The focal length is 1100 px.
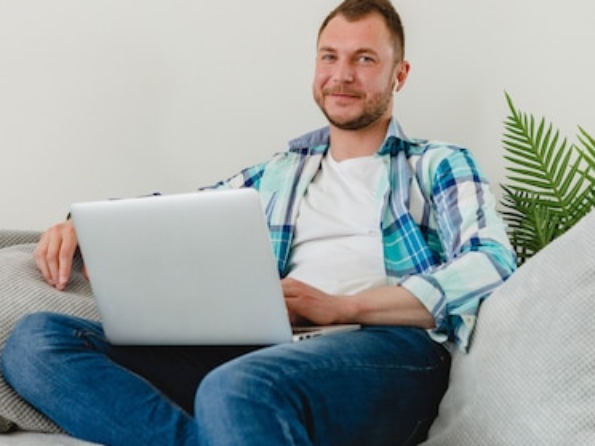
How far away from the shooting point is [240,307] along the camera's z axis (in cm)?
164

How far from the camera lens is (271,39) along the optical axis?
9.05 ft

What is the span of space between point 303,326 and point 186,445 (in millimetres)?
373

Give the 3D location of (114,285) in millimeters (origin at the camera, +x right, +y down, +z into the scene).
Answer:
(-284, 97, 1722)

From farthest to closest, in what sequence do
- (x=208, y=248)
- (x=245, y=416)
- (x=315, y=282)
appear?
(x=315, y=282)
(x=208, y=248)
(x=245, y=416)

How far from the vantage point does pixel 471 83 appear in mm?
2967

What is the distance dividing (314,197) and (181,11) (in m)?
0.71

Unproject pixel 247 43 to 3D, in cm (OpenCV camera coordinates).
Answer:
(-12, -44, 273)

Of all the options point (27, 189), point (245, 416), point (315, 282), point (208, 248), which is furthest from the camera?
point (27, 189)

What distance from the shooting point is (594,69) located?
3009 millimetres

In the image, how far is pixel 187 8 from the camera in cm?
267

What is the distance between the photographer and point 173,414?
1559mm

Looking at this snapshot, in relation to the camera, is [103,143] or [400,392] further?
[103,143]

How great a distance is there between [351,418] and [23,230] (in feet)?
3.53

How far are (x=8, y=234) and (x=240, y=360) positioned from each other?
2.98ft

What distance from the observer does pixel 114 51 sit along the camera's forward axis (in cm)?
259

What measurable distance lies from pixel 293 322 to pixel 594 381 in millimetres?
537

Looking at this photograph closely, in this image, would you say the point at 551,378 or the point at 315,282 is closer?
the point at 551,378

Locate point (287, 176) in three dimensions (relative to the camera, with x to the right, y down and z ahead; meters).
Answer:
(-0.02, -0.09, 2.25)

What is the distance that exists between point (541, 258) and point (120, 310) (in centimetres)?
66

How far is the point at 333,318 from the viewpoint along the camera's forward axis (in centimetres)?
181

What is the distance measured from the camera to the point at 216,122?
106 inches

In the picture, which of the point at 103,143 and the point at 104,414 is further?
the point at 103,143
